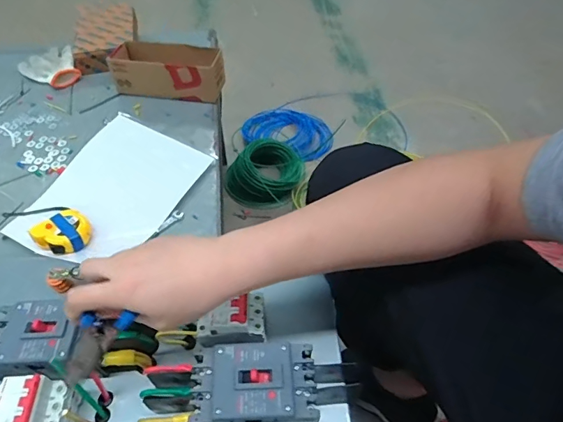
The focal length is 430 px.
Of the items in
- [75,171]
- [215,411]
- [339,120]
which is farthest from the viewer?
[339,120]

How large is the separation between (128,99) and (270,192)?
486mm

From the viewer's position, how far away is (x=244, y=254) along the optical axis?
38.8 cm

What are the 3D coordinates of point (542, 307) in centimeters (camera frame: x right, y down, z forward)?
(27.3, 10.1, 46.9)

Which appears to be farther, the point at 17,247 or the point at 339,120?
the point at 339,120

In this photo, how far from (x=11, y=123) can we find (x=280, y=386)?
80.3cm

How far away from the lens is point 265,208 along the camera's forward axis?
1262 millimetres

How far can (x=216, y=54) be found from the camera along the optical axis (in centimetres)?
91.8

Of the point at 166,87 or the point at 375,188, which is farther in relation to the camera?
the point at 166,87

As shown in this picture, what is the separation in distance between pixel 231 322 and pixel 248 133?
1082mm

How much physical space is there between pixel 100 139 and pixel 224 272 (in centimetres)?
51.6

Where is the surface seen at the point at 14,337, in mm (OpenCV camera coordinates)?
(-301, 143, 469)

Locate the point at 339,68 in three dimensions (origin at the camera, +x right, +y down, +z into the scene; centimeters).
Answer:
(23.0, -57.7, 173.7)

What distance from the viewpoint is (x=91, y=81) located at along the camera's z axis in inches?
38.12

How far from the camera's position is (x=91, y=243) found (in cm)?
63.5

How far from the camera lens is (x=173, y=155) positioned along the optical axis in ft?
2.505

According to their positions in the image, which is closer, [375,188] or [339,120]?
[375,188]

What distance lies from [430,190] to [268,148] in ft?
3.216

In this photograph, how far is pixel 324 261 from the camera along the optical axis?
1.296 feet

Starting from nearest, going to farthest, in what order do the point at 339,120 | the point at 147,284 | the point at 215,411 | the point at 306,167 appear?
1. the point at 147,284
2. the point at 215,411
3. the point at 306,167
4. the point at 339,120

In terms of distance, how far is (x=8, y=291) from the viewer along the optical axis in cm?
57.6

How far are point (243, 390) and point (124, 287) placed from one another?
16.1cm

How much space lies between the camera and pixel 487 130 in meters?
1.365
